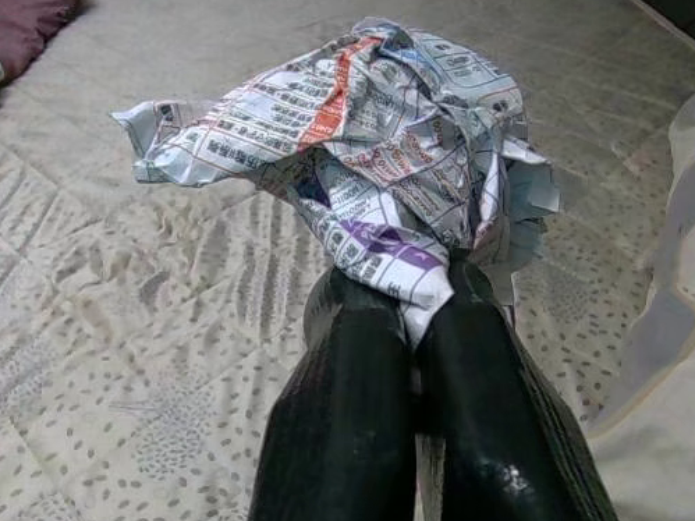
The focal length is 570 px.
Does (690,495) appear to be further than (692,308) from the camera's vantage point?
No

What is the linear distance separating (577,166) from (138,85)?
0.678m

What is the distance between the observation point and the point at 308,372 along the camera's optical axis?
6.8 cm

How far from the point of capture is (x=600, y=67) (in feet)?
3.129

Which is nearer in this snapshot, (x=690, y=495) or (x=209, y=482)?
(x=690, y=495)

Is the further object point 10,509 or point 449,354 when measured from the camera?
point 10,509

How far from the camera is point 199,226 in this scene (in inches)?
25.56

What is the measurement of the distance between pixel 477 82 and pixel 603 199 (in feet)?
2.141

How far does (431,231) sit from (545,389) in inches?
1.32

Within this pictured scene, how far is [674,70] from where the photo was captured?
941mm

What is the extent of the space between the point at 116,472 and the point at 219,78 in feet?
2.176

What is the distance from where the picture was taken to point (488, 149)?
0.104 meters

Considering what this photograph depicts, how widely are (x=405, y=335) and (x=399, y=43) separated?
6.2 centimetres

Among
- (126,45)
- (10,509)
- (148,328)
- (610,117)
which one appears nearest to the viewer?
(10,509)

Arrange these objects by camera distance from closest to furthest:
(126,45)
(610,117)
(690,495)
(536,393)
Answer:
1. (536,393)
2. (690,495)
3. (610,117)
4. (126,45)

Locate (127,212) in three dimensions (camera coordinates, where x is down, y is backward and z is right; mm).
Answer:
(-57, -670, -260)

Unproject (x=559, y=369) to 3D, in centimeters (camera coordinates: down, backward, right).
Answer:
(9.8, -50.7, 19.0)

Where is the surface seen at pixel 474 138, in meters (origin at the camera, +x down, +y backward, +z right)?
(-0.023, -0.104, 0.023)

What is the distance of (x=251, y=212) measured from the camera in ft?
2.191

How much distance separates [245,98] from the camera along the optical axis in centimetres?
9.8

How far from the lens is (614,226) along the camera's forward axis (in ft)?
2.156

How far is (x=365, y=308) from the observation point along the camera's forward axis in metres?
0.078

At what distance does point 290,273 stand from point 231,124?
502mm
